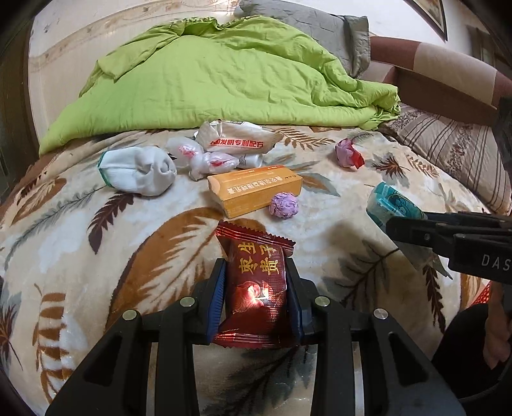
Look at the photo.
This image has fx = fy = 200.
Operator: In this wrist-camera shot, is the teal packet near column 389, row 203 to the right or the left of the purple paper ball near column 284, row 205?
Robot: Right
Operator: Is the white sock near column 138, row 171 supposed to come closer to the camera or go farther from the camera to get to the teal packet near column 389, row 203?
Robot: Closer
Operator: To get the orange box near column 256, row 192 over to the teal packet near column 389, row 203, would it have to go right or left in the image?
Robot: Right
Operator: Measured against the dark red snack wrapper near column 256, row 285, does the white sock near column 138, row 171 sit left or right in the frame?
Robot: Left
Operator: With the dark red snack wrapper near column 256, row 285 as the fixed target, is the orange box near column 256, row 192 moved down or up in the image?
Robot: Down
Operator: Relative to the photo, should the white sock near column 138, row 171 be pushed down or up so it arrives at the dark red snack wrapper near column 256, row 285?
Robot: Down
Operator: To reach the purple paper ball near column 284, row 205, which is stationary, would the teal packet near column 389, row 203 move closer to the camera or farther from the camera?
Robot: Farther
